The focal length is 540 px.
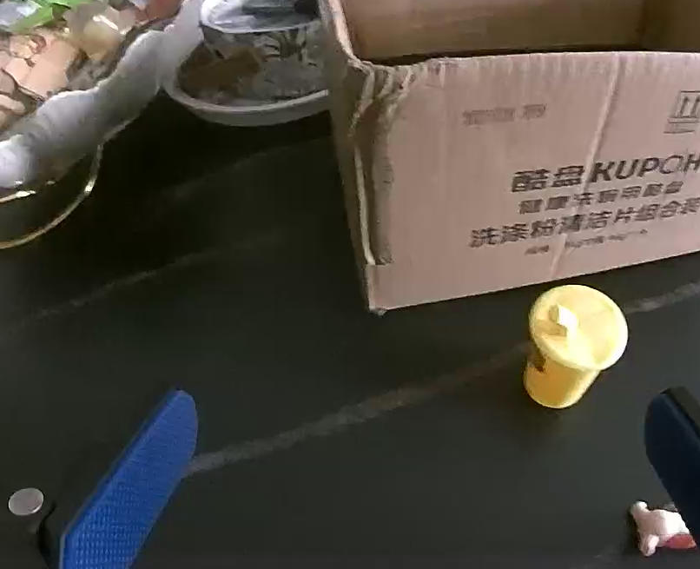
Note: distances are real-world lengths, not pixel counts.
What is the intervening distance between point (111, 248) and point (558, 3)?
1.087ft

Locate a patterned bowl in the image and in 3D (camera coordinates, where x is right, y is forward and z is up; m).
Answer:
(261, 57), at (-0.070, 0.376, 0.169)

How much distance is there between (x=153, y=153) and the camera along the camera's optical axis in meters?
0.40

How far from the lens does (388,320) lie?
0.944ft

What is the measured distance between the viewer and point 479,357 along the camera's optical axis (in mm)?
268

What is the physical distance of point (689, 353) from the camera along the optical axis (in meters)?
0.25

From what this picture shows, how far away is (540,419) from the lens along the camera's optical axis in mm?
244

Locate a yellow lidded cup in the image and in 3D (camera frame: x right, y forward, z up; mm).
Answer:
[571,348], at (89, 204, -27)

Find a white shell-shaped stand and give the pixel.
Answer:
[50, 65]

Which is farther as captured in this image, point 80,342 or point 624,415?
point 80,342

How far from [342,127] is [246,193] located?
16.6 cm

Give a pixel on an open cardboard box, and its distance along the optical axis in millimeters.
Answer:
(556, 117), 188 millimeters

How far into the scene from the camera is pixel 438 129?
18.8 cm

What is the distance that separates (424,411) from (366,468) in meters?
0.04

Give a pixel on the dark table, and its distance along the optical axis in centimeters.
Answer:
(285, 344), 28.5 centimeters

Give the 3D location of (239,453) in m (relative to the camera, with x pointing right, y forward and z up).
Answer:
(-0.055, 0.250, -0.083)

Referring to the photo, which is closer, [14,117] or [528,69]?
[528,69]

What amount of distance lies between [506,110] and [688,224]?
0.16m

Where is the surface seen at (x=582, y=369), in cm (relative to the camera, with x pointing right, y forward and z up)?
(9.3, 20.1, -3.6)

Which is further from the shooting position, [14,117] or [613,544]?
[14,117]

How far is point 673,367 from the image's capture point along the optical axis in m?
0.25

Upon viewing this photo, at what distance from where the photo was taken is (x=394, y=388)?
263 millimetres
